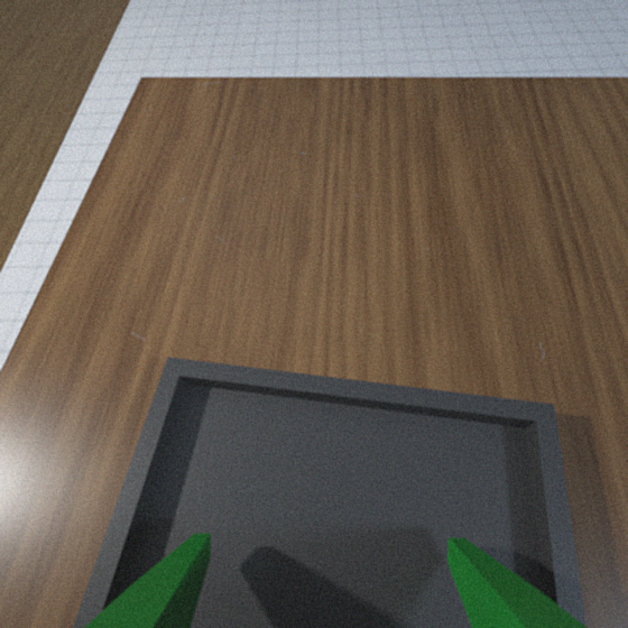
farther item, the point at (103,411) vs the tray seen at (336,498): The point at (103,411).
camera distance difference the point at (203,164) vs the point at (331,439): 3.7 in.
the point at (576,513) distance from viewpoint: 6.2 in.
